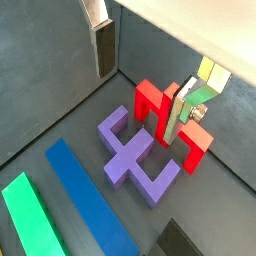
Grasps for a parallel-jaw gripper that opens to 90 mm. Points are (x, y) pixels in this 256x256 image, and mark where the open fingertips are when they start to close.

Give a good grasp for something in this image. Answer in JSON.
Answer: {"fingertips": [[133, 132], [147, 169]]}

